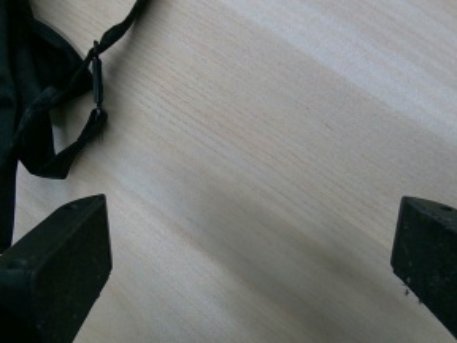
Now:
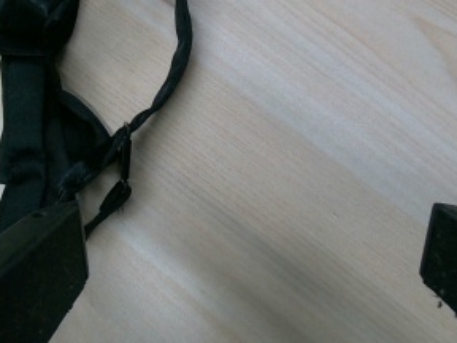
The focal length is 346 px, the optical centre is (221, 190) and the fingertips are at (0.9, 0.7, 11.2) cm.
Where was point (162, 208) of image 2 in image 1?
[143, 135]
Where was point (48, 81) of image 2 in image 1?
[13, 6]
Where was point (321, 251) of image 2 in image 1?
[313, 168]
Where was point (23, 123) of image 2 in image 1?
out of view
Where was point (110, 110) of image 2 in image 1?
[84, 37]
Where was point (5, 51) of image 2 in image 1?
out of view
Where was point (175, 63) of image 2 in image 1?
out of view
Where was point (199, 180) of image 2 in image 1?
[179, 101]
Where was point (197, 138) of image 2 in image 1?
[175, 58]
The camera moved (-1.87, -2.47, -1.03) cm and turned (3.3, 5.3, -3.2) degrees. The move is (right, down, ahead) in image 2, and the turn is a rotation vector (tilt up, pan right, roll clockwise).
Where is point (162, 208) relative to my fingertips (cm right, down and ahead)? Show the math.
In image 1: (143, 135)
Lens distortion: small
Without the rotation = (143, 135) rotated by (-3.3, -5.3, 3.2) degrees = (112, 149)
Disparity in y = 149 - 208 = -59 px
Pixels from centre = 149 - 190 = -41 px
Depth = (focal length · move down - pixels from centre · move ahead) / disparity = (346 · (-2.47) - (-41) · (-1.03)) / (-59) = (-854.62 - 42.23) / (-59) = -896.85 / (-59) = 15.2 cm
Right of the camera = (x - centre x) · depth / focal length = (162 - 221) · 15.2 / 346 = -2.6 cm
Down from the camera = (y - centre y) · depth / focal length = (208 - 190) · 15.2 / 346 = 0.8 cm
Offset = (right, down, depth) - fingertips = (-2.6, 0.8, 15.2) - (0.9, 0.7, 11.2) = (-3.5, 0.1, 4.0) cm
Between the fingers? no
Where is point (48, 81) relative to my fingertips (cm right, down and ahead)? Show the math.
In image 1: (13, 6)
Lens distortion: small
Without the rotation = (13, 6) rotated by (-3.3, -5.3, 3.2) degrees = (-15, 8)
Disparity in y = 8 - 81 = -73 px
Pixels from centre = 8 - 190 = -182 px
Depth = (focal length · move down - pixels from centre · move ahead) / disparity = (346 · (-2.47) - (-182) · (-1.03)) / (-73) = (-854.62 - 187.46) / (-73) = -1042.08 / (-73) = 14.3 cm
Right of the camera = (x - centre x) · depth / focal length = (48 - 221) · 14.3 / 346 = -7.2 cm
Down from the camera = (y - centre y) · depth / focal length = (81 - 190) · 14.3 / 346 = -4.5 cm
Offset = (right, down, depth) - fingertips = (-7.2, -4.5, 14.3) - (0.9, 0.7, 11.2) = (-8.1, -5.2, 3.1) cm
Between the fingers? no
